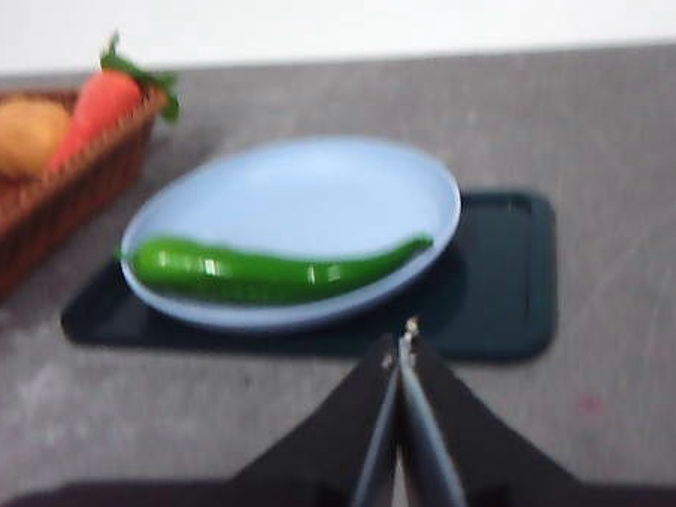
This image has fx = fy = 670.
Could you estimate how far pixel (x=255, y=111) is from the camera in cm? Round it. Format: JSON
Answer: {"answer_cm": 65}
Tell which is farther away: pixel (x=11, y=246) or pixel (x=52, y=52). Format: JSON
Answer: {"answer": "pixel (x=52, y=52)"}
Quick one: pixel (x=502, y=213) nearer the lens than pixel (x=96, y=18)? Format: JSON
Answer: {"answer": true}
How far into the scene is pixel (x=379, y=233), counting from the camera in cm? Round it. Format: JSON
Answer: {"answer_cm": 42}
